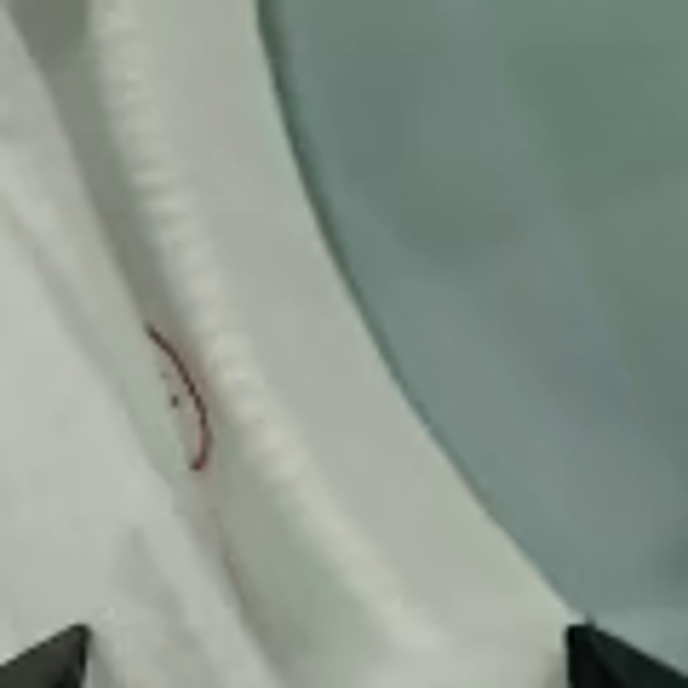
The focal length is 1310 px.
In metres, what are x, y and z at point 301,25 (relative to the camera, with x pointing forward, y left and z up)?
(0.204, 0.007, 0.049)

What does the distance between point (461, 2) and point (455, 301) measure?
4.3 centimetres

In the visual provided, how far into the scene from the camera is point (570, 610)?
0.652 ft

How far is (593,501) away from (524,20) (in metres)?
0.07

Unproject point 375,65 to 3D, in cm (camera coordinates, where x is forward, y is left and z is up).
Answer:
(19.9, -0.5, 4.2)

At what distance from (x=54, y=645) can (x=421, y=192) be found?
0.279 feet

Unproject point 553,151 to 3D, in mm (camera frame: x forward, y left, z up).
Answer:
(187, -29, 27)

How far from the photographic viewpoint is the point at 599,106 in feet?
0.60

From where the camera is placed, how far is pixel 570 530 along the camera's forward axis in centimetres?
19.4

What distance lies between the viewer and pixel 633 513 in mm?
188

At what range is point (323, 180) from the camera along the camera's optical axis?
0.21 m

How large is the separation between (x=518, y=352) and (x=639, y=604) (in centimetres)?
4.1

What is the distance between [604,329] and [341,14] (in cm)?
6.2

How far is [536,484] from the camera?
0.642 ft

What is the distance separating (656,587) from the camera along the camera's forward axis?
0.19m

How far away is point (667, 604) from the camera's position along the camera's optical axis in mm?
187

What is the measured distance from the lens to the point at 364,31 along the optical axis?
7.83 inches
